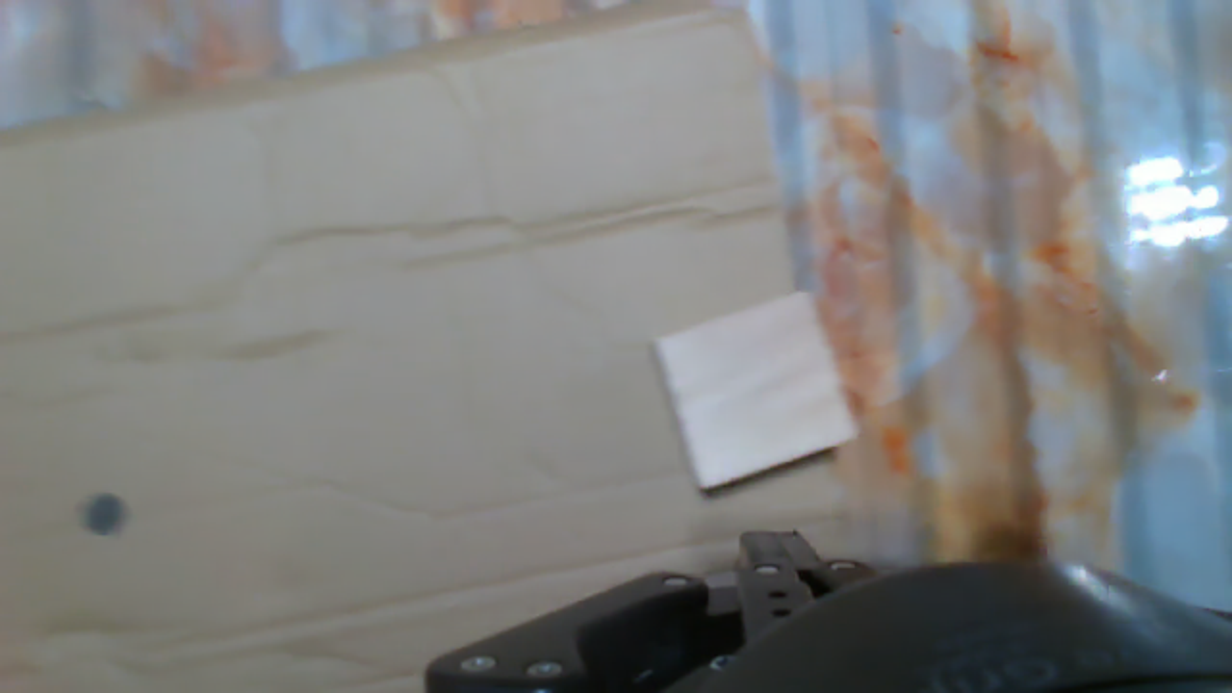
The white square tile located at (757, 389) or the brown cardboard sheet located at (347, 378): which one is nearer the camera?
Between the white square tile located at (757, 389) and the brown cardboard sheet located at (347, 378), the one that comes first in depth is the white square tile.
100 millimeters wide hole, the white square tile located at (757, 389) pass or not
Yes
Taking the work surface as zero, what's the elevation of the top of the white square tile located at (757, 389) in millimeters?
Measured up from the work surface, the highest point of the white square tile located at (757, 389) is at 65 millimeters.
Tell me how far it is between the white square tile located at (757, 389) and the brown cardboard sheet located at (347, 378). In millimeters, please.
Going straight from the white square tile located at (757, 389) to the brown cardboard sheet located at (347, 378) covers 180 millimeters.
